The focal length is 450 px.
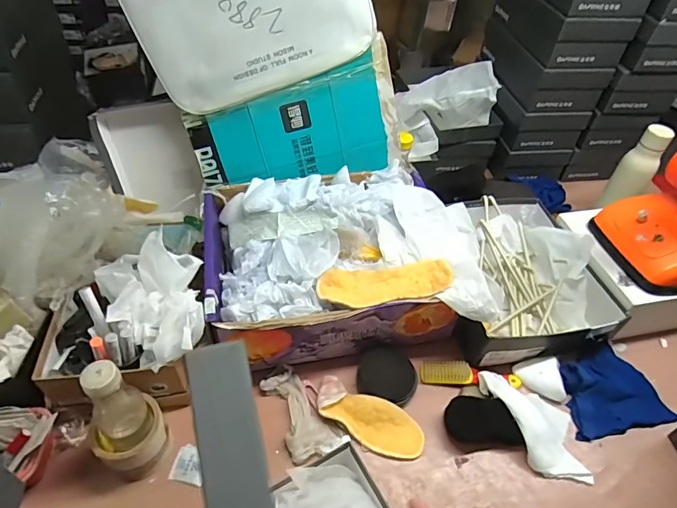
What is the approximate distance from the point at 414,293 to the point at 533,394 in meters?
0.257

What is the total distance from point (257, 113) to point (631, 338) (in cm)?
76.0

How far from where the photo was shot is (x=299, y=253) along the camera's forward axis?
690 mm

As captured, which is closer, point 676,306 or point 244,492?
point 244,492

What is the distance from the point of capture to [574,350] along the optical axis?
29.62 inches

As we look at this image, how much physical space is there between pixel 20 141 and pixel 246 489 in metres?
0.875

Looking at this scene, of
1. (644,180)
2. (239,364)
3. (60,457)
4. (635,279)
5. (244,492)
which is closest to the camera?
(244,492)

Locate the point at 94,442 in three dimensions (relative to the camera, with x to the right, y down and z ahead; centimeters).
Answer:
(-31.1, 24.0, 57.9)

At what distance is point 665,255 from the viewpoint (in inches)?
28.96

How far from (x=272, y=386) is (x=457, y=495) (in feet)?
0.995

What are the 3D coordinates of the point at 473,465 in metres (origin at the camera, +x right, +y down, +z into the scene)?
(0.194, 0.302, 0.651)

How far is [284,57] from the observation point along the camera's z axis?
0.728m

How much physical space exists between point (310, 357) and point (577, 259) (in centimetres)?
49.8

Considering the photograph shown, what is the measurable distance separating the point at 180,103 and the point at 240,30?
5.84 inches

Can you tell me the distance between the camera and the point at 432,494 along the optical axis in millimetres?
621

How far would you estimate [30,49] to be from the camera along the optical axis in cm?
85.7

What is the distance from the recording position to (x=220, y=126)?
770 millimetres

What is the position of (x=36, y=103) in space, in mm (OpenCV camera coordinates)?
(-583, -291, 878)

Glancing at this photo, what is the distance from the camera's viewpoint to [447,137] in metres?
1.016

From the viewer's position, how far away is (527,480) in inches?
25.25

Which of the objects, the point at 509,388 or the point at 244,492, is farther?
the point at 509,388

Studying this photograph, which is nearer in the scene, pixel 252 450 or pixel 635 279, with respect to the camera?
pixel 252 450

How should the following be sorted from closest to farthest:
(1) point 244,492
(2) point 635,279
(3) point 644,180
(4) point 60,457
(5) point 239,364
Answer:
(1) point 244,492 → (5) point 239,364 → (4) point 60,457 → (2) point 635,279 → (3) point 644,180
